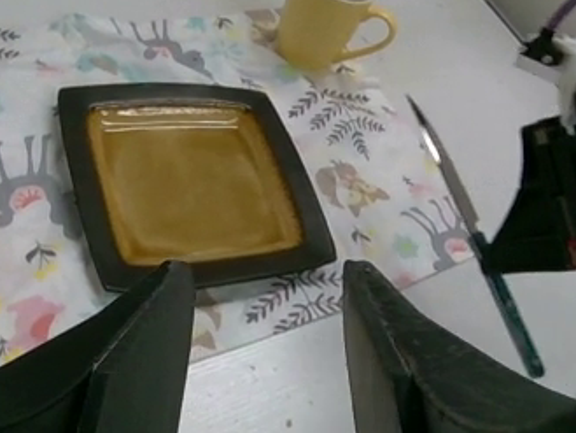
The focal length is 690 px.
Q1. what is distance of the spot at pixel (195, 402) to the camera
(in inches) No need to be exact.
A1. 18 inches.

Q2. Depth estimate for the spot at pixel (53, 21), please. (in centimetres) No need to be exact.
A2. 63 centimetres.

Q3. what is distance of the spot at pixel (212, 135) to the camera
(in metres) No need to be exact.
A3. 0.61 metres.

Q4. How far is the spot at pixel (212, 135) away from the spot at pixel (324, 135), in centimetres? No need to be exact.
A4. 12 centimetres.

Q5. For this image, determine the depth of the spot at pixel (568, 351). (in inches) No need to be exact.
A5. 24 inches.

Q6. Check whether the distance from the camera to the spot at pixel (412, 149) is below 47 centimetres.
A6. No.

